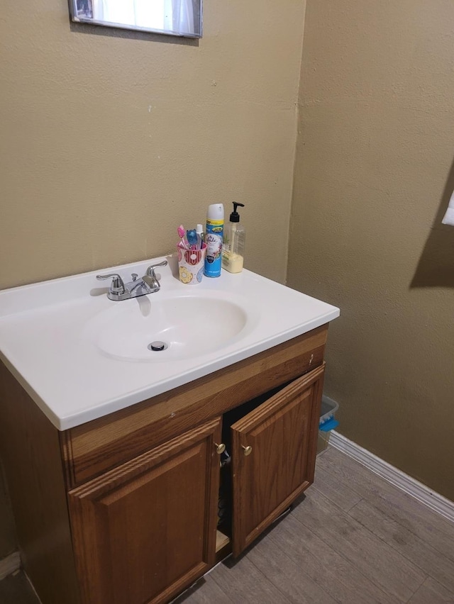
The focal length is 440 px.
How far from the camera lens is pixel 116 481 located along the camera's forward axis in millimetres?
886

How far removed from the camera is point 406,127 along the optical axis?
1.35m

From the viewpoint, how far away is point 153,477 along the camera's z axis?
0.96 meters

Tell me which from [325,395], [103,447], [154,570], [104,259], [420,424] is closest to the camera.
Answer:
[103,447]

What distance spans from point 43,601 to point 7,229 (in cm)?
101

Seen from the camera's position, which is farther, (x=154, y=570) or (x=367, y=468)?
(x=367, y=468)

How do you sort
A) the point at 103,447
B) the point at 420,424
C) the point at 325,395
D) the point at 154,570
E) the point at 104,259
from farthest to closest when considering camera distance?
the point at 325,395
the point at 420,424
the point at 104,259
the point at 154,570
the point at 103,447

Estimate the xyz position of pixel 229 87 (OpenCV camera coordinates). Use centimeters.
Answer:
(1, -67, 139)

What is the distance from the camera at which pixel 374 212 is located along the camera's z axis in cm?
149

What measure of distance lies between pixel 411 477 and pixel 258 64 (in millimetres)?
1539

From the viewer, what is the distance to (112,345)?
1.12 m

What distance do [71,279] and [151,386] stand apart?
48 cm

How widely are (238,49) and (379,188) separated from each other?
62 cm

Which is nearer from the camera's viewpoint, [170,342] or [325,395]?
[170,342]

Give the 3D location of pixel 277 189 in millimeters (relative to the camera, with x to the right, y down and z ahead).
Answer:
(191, -424, 1675)

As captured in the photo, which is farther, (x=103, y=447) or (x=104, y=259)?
(x=104, y=259)

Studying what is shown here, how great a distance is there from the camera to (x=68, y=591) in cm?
99

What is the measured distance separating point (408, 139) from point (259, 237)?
0.60m

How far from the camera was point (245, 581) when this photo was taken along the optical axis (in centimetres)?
132

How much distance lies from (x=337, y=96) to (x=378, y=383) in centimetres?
102

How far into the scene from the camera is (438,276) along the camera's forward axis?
1.39m

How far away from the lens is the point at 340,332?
1713 mm

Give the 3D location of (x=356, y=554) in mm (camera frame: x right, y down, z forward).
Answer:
(411, 800, 1408)
